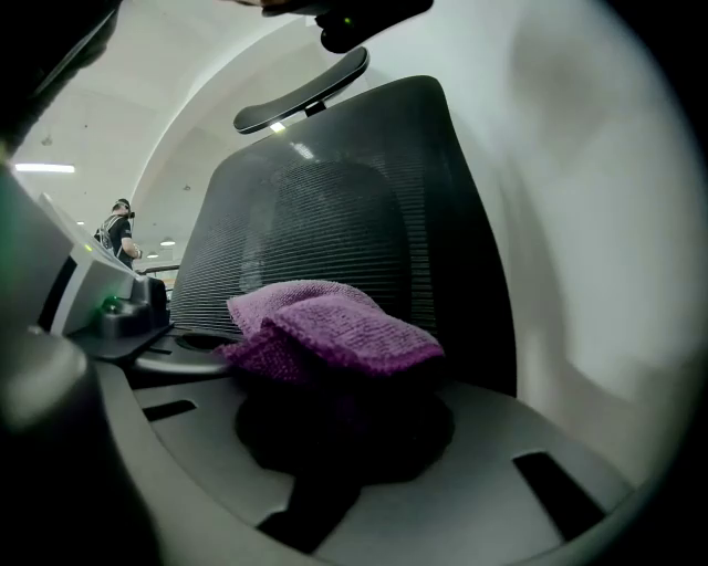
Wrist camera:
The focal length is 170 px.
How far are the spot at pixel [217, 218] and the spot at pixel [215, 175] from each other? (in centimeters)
I'd say 18.0 cm.

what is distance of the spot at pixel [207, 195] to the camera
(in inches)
Roughly 12.0 in from the viewpoint.

